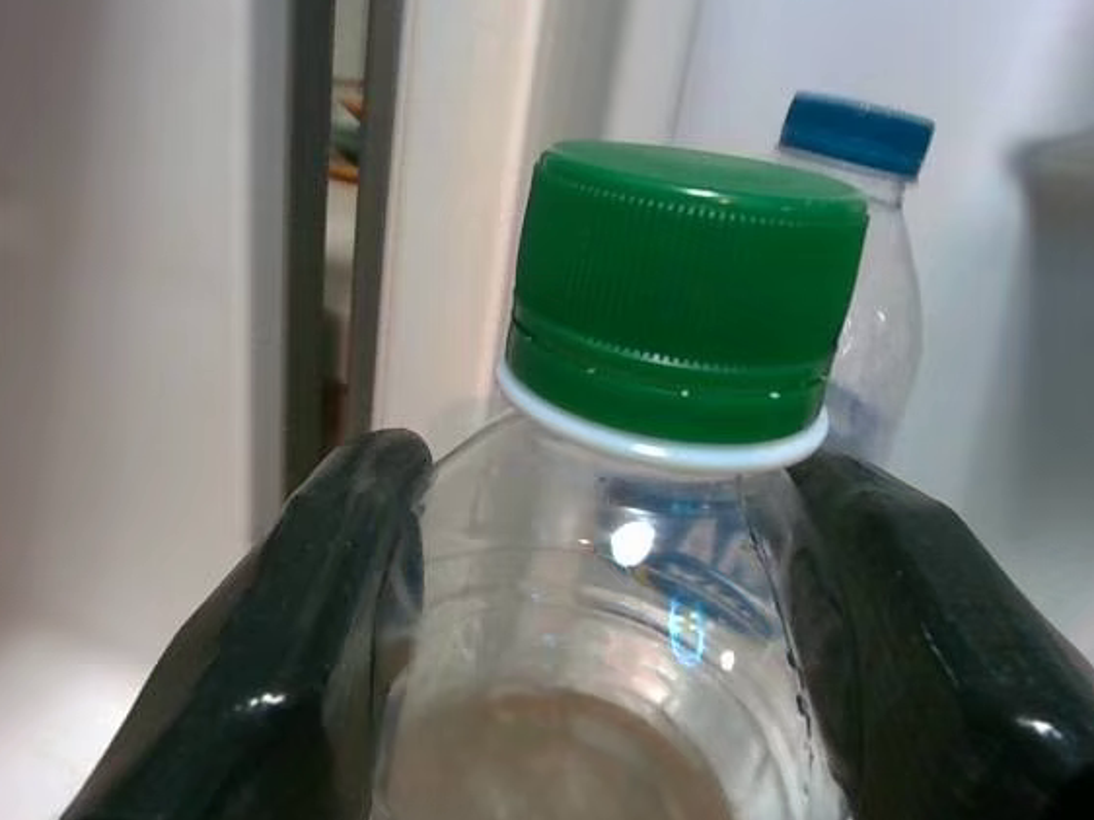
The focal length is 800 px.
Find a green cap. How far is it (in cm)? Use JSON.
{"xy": [684, 277], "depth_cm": 6.3}
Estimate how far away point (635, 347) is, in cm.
6.7
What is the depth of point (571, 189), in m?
0.07
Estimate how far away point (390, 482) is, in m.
0.08
